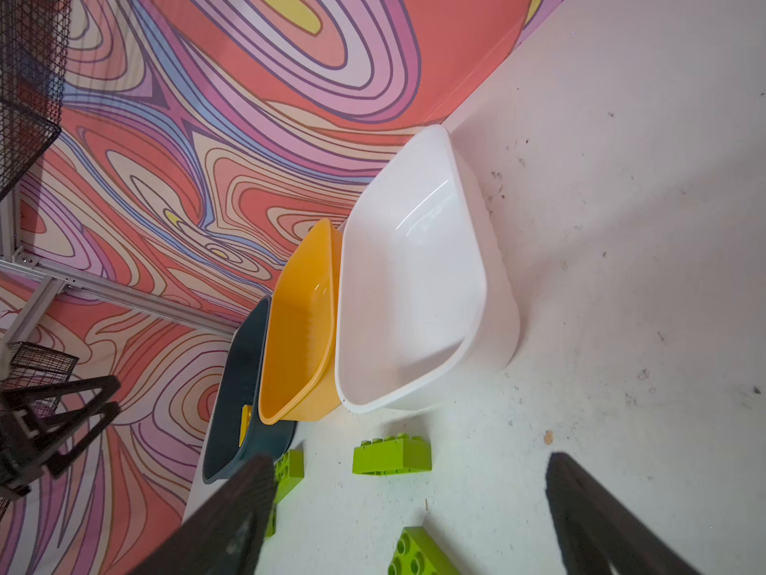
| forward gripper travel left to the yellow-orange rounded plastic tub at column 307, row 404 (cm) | 19.1 |
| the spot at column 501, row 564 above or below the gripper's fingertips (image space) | below |
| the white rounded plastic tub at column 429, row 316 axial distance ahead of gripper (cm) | 20.5 |
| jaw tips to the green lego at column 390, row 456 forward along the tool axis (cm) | 10.6 |
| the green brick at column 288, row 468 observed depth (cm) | 37.9 |
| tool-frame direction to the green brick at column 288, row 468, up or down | down |
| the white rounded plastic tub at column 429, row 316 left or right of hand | right |
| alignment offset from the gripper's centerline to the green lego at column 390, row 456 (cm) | left 0.9, down 13.4 |
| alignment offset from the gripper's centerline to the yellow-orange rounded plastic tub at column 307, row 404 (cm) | left 10.0, down 16.9 |
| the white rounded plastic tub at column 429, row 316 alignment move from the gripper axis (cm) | right 2.6, down 7.7 |
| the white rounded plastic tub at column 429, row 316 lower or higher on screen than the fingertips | higher |
